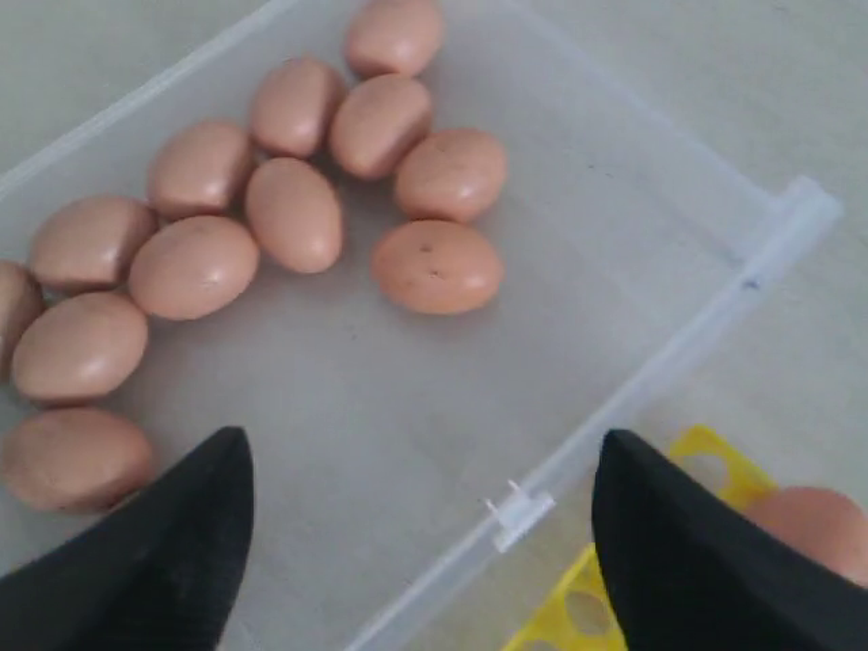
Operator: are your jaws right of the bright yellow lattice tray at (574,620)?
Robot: no
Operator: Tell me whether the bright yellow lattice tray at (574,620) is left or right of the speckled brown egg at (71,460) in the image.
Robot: right
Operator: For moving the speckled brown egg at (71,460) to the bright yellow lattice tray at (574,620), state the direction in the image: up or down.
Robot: down
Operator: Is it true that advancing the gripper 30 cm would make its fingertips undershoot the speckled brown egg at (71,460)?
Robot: no
